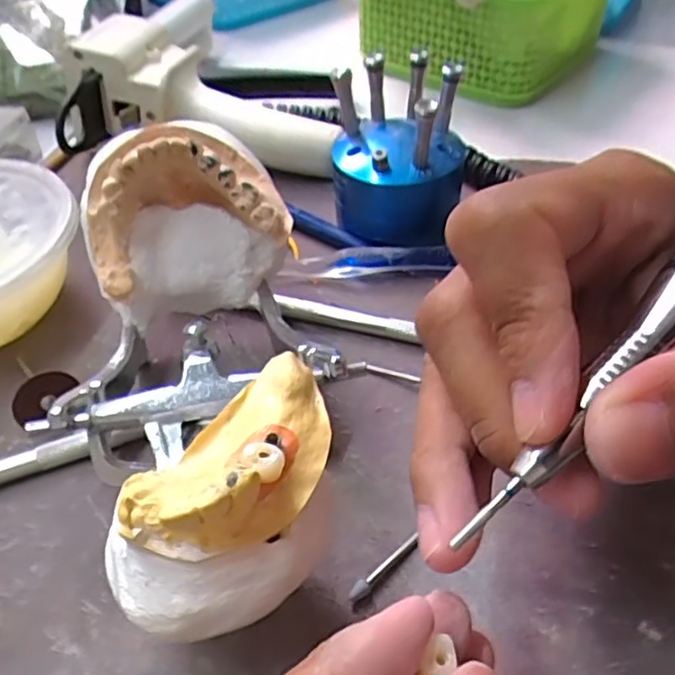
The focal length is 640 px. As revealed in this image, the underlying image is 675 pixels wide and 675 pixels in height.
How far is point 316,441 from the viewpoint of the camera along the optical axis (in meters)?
0.151

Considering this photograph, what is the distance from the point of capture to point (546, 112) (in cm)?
40.9

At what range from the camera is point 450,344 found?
13.5cm

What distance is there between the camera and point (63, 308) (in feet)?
0.871

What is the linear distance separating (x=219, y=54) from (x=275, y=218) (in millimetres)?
326

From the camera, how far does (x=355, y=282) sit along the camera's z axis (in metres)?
0.282

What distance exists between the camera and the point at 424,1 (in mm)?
387

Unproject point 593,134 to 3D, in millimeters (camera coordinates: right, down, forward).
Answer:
(169, -134, 421)

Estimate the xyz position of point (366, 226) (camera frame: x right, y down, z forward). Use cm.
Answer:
(1.3, -5.0, 28.9)

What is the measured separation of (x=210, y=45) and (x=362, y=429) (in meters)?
0.371

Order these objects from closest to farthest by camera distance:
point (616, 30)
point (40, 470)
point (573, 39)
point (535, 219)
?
point (535, 219), point (40, 470), point (573, 39), point (616, 30)

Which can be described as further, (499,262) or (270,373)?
(270,373)

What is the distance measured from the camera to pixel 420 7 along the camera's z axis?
0.393 metres

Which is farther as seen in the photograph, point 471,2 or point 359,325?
point 471,2

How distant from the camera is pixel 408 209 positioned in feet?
0.918

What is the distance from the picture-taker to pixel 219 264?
0.236 meters

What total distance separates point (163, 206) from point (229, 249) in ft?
0.089

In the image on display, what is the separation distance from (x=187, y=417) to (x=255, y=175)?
92mm

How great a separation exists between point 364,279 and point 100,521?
143 millimetres

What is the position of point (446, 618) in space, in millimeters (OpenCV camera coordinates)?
(22, 57, 129)

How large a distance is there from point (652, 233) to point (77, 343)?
0.699 ft

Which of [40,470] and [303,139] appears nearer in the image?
[40,470]

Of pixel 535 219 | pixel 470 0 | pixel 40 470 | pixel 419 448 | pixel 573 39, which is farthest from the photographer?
pixel 573 39
